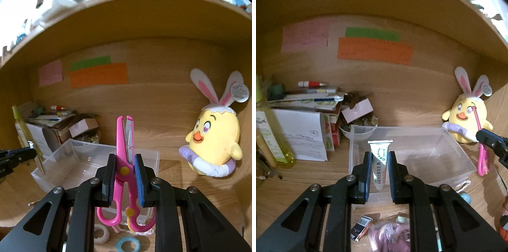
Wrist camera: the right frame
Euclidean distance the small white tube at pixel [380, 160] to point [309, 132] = 15.7 cm
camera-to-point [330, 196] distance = 6.1 cm
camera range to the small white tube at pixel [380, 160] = 12.0 cm
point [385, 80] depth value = 32.5 cm
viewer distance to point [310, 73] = 25.9 cm
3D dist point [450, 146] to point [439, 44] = 31.4 cm
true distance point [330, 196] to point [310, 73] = 31.8 cm
